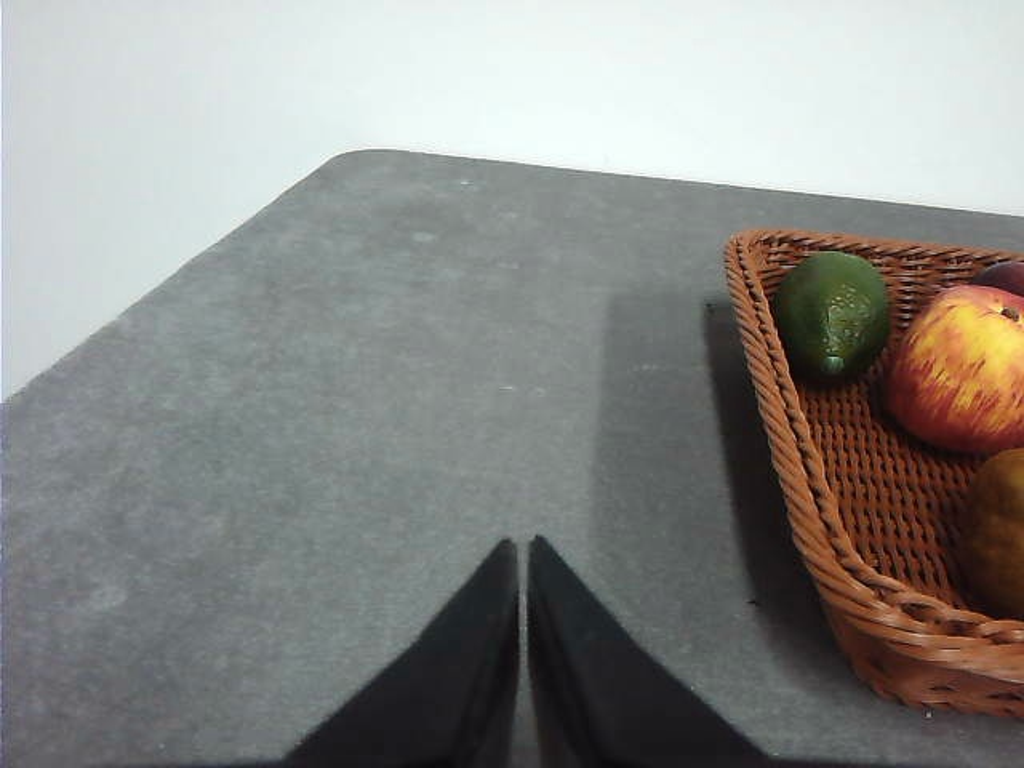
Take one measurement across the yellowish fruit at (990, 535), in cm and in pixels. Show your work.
Actual size ~ 5.3 cm
Opposite edges: (990, 458), (990, 605)
Apparent size = 605 - 458 = 147 px
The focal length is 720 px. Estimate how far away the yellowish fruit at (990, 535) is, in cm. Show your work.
Depth = focal length * actual size / apparent size = 720 * 5.3 / 147 = 26.0 cm
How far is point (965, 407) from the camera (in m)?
0.306
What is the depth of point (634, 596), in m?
0.264
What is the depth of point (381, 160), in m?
0.694
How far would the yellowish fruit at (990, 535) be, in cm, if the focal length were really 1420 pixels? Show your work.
Depth = focal length * actual size / apparent size = 1420 * 5.3 / 147 = 51.2 cm
